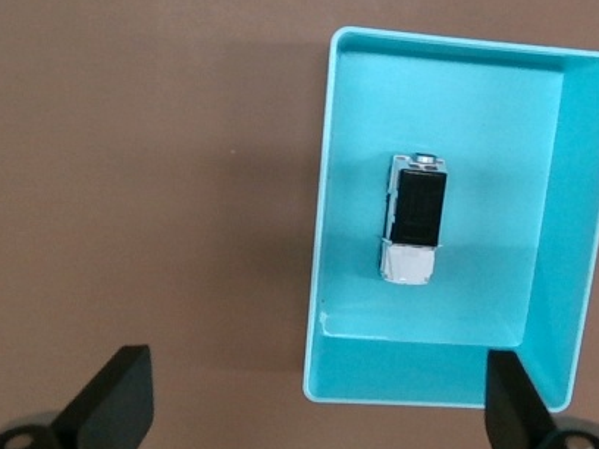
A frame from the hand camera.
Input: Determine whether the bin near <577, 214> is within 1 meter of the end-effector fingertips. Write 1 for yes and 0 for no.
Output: 1
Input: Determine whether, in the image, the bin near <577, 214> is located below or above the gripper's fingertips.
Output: above
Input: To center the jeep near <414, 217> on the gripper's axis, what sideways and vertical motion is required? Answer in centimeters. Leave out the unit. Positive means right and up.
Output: (6.2, -3.6)
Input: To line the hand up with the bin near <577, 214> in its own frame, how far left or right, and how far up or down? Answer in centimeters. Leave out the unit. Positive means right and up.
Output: (20.9, -3.2)
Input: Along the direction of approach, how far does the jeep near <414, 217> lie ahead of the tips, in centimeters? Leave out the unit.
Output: 35.2
